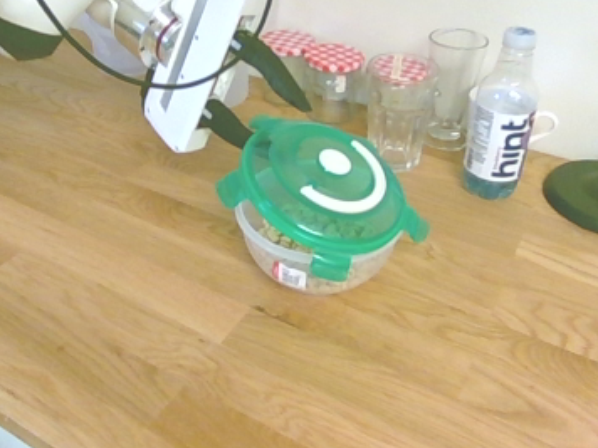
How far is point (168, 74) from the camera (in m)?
0.66
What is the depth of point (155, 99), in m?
0.68
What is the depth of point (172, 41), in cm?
64.3
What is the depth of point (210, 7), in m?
0.61
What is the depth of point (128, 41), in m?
0.66
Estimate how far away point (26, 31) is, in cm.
59.7
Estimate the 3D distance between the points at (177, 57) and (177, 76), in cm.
1.9
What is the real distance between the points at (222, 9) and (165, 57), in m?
0.09
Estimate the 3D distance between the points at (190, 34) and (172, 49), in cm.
2.9
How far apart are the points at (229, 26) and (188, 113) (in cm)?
10.3
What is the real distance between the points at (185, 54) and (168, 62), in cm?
2.4
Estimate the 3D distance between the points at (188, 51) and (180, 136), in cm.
8.9
